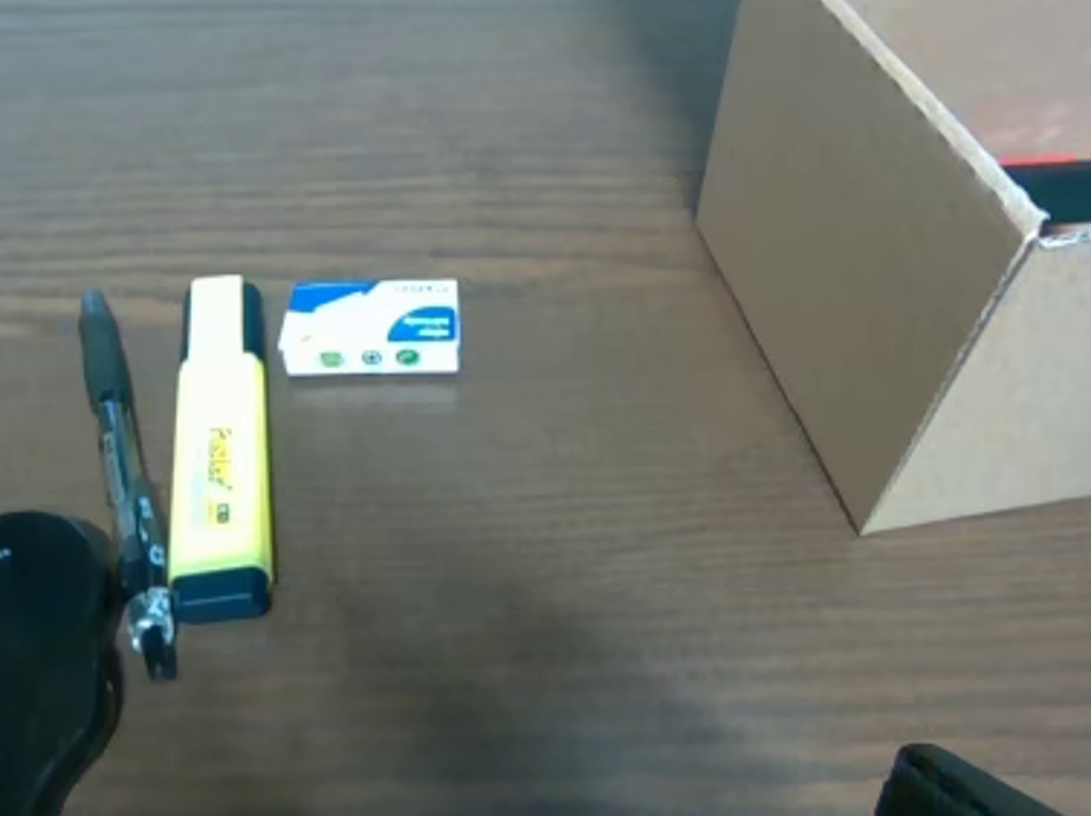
Operator: Tell me the width of the yellow highlighter in the real world. Report lengths in cm.
Robot: 2.5
